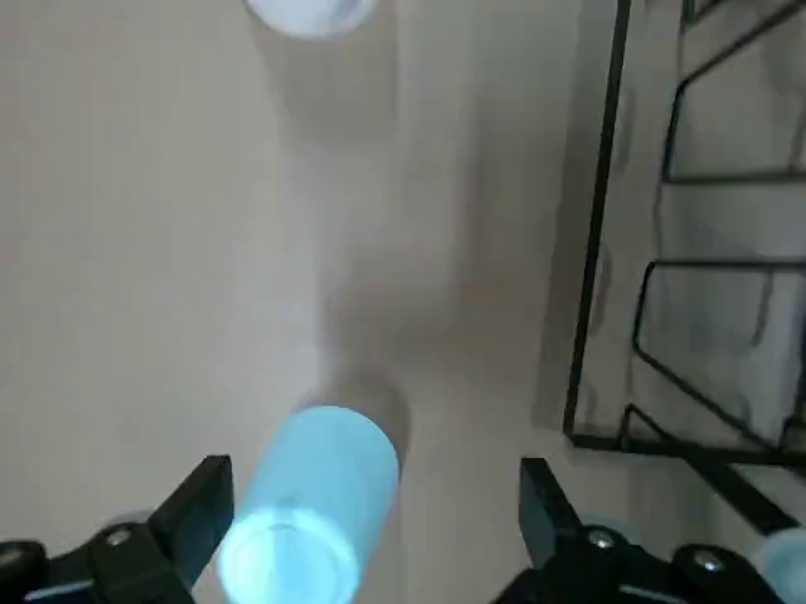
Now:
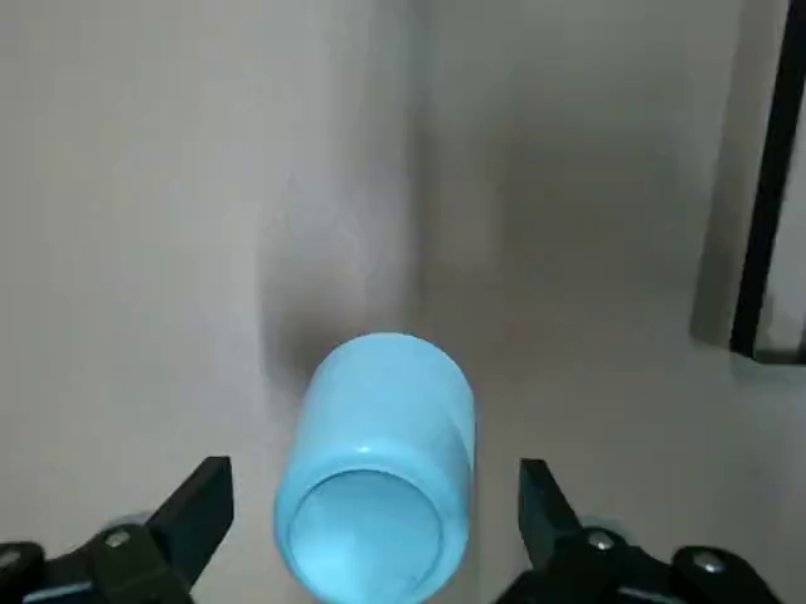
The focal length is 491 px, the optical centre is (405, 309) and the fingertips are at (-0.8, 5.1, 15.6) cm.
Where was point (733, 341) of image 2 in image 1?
[564, 427]
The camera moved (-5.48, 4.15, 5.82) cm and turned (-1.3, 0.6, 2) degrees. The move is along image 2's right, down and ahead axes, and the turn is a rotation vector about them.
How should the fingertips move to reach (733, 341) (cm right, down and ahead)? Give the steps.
Same point in image 1: (564, 427)
Lens distortion: small
With the camera's turn undone = (564, 427) rotated by (1.3, -0.6, -2) degrees = (561, 409)
Shift in x = 561 - 733 = -172 px
Pixels from centre = 561 - 405 = 156 px
Depth = (focal length × move right - pixels from centre × move ahead) / shift = (491 × (-5.48) - 156 × 5.82) / (-172) = (-2690.68 - 907.92) / (-172) = -3598.6 / (-172) = 20.9 cm
Right of the camera ≈ 14.2 cm
Down from the camera ≈ 1.4 cm
Offset = (right, down, depth) - fingertips = (14.2, 1.4, 20.9) - (-0.8, 5.1, 15.6) = (15.0, -3.7, 5.3) cm
Between the fingers? no
